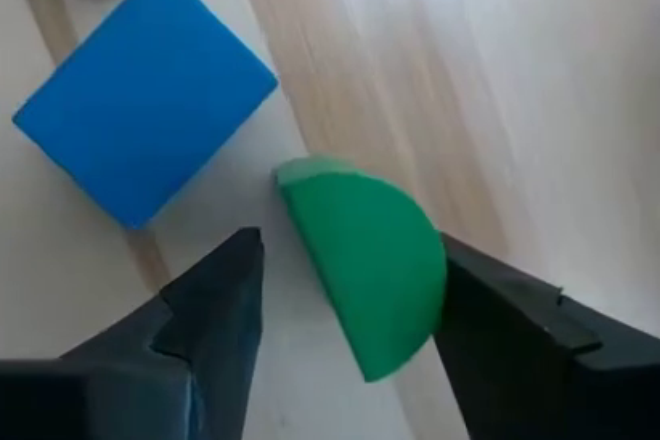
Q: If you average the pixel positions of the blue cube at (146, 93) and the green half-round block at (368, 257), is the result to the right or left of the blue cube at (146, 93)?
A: Right.
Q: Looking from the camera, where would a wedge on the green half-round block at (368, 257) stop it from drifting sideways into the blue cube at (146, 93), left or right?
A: Left.
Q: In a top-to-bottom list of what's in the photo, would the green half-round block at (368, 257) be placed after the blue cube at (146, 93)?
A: Yes.
